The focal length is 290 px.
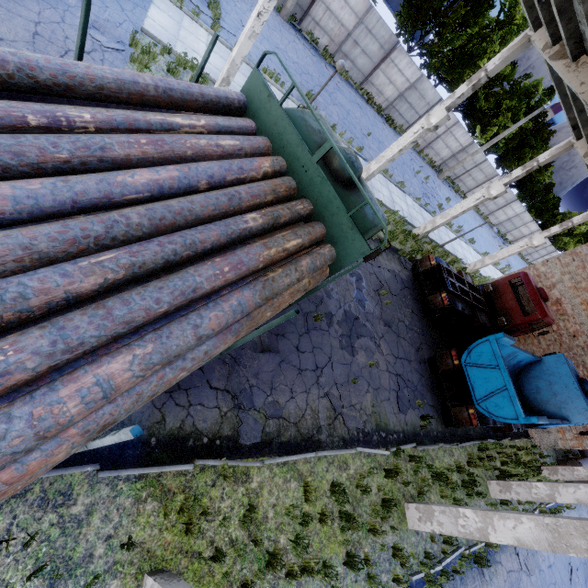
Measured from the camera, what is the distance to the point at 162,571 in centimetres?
447

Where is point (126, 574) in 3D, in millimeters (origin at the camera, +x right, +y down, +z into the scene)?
(-2453, 4106, 4301)

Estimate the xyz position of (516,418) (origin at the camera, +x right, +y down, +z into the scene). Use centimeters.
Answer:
(696, 389, 918)

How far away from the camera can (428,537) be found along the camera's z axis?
8.56 meters

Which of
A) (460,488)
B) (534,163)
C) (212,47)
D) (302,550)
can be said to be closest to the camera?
(212,47)

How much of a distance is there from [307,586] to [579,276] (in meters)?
21.2

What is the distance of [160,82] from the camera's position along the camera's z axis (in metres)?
3.47

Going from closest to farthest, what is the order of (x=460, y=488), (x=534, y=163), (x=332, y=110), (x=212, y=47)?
1. (x=212, y=47)
2. (x=460, y=488)
3. (x=534, y=163)
4. (x=332, y=110)

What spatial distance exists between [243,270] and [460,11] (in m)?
26.2

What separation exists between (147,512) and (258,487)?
2125 mm

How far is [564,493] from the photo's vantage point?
10.2 m

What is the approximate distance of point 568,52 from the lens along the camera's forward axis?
311 inches

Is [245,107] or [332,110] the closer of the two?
[245,107]

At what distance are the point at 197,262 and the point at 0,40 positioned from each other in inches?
306

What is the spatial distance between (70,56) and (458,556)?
1757cm

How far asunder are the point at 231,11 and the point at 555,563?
95.3 ft

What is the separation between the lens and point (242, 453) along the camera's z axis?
6.07 meters

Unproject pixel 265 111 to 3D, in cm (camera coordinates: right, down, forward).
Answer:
(-45, -285, 460)

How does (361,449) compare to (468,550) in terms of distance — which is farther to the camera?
(468,550)

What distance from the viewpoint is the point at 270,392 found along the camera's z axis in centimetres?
707

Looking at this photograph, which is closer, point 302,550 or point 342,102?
point 302,550

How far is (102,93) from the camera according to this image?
3.04m

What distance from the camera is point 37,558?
3838mm
